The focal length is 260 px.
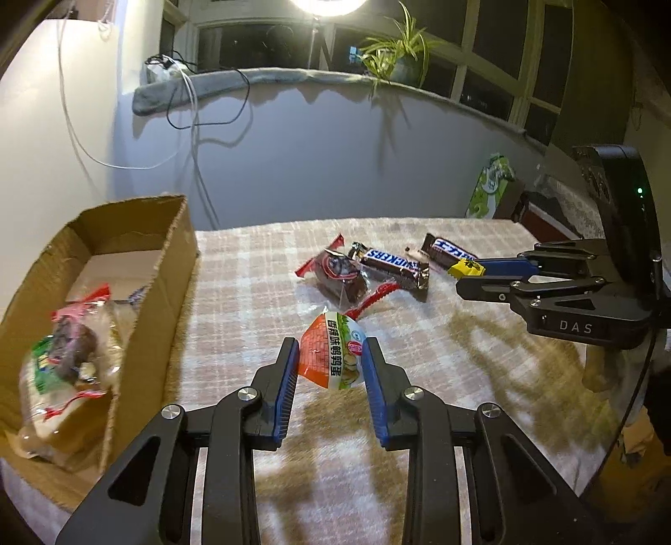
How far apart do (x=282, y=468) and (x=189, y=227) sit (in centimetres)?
20.7

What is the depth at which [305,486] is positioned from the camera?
11.2cm

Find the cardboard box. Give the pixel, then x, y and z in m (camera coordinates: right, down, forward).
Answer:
(167,268), at (-0.114, -0.007, 0.154)

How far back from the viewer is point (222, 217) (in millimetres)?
665

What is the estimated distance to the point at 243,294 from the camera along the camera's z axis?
214mm

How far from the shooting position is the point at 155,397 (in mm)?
121

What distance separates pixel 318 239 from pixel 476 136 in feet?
2.585

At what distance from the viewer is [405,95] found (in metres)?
0.556

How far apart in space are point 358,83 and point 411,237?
1.585 feet

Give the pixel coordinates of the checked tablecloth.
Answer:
[461,377]

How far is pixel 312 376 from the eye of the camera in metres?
0.111

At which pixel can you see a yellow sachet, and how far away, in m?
[466, 268], 0.175 m

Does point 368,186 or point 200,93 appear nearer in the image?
point 200,93

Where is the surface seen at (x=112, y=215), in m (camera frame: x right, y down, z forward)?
(-0.235, -0.068, 0.198)

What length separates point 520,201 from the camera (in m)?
0.814

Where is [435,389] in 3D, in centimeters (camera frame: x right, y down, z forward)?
(7.8, 8.2, 16.9)

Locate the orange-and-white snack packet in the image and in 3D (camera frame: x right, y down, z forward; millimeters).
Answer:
(333, 356), at (1, 36, 116)

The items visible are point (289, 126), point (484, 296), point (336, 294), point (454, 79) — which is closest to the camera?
point (484, 296)

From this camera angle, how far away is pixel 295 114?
53.4 cm

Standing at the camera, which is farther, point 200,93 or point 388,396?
point 200,93

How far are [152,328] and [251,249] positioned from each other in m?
0.146

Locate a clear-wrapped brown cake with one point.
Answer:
(339, 278)
